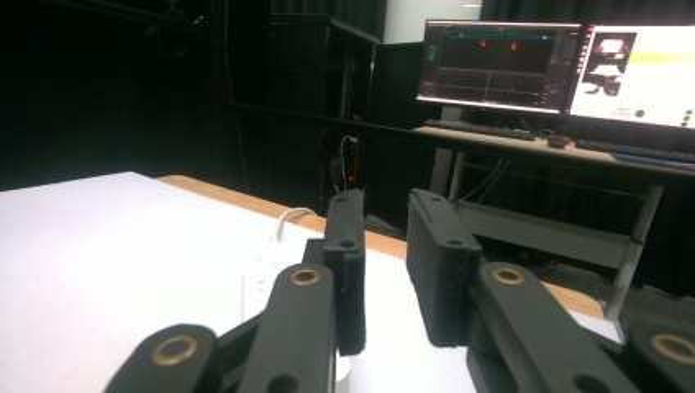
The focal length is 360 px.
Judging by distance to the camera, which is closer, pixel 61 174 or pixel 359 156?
pixel 61 174

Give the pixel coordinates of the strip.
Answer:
(268, 284)

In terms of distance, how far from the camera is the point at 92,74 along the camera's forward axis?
118.1 cm

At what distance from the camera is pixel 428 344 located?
1.009ft

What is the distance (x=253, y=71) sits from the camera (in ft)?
5.138

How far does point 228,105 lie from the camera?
159.3 centimetres

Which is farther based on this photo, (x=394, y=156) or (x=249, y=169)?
(x=394, y=156)

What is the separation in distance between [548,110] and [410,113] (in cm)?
74.4

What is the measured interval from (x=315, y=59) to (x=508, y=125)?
3.108 ft

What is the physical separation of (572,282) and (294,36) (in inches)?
74.14

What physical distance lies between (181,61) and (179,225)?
1.234 meters

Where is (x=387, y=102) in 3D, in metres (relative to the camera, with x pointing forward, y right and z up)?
(2.180, 0.251, 0.585)

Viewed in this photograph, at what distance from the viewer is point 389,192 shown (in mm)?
2215

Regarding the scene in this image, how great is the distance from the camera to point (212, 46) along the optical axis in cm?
149.1

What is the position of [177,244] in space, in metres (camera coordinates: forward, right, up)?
(0.433, -0.206, -0.058)

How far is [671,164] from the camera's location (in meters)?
1.052

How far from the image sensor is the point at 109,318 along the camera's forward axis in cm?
29.4

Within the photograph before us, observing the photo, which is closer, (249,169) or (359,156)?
(249,169)
